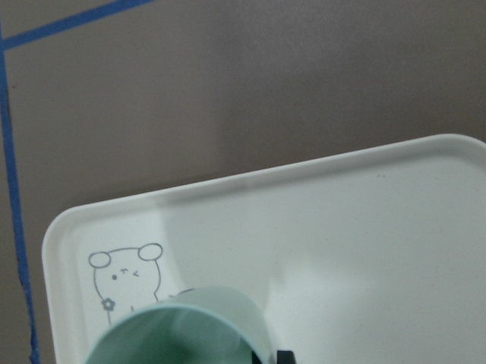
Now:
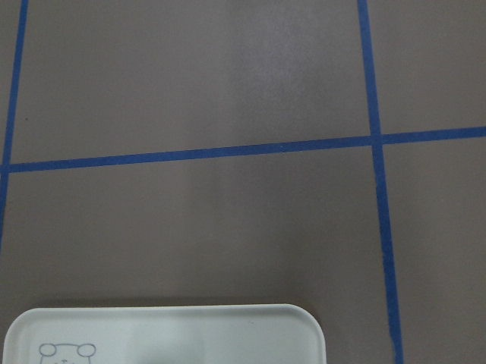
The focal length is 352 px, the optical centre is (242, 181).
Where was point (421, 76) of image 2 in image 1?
out of view
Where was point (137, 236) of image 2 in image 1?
[189, 90]
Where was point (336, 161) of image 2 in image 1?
out of view
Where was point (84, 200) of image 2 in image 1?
[108, 58]
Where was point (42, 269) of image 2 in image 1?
[72, 161]
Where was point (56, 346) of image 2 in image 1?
[110, 254]
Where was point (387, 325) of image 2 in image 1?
out of view
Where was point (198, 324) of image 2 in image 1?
[300, 192]
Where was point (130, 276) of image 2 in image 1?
[189, 146]
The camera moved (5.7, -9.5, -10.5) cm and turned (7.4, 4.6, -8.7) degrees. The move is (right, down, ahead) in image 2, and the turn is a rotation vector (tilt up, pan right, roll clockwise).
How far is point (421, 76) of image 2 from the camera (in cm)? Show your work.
Same point in image 1: out of view, so can't triangulate
Estimated depth ≈ 34.8 cm
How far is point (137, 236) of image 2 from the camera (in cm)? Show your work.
Same point in image 1: (189, 90)
Lens distortion: small
With the camera's turn undone = (189, 90) rotated by (-7.4, -4.6, 8.7) degrees = (172, 127)
Parallax in y = 127 - 236 = -109 px
Pixels from centre = 127 - 181 = -54 px
Depth = (focal length * move down - pixels from centre * move ahead) / parallax = (352 * (-9.5) - (-54) * (-10.5)) / (-109) = (-3344 - 567) / (-109) = -3911 / (-109) = 35.9 cm
